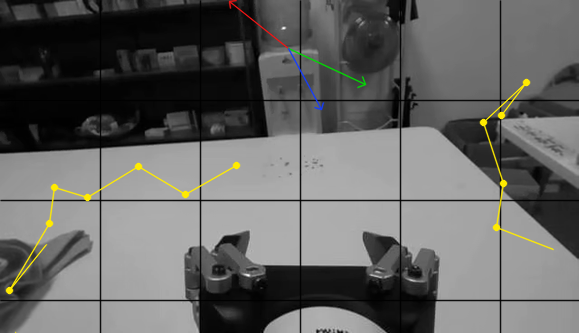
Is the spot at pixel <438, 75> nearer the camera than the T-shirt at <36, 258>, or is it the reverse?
The T-shirt at <36, 258>
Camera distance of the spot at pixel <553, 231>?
Approximately 145.6 cm
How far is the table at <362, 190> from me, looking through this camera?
Approximately 48.4 cm
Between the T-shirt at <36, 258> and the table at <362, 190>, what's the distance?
Approximately 45.9 cm
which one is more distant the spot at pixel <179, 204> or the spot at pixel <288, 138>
The spot at pixel <288, 138>
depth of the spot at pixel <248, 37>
Approximately 175.1 cm
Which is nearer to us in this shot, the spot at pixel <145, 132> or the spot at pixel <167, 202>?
The spot at pixel <167, 202>
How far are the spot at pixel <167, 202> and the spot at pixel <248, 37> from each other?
Approximately 148.9 cm
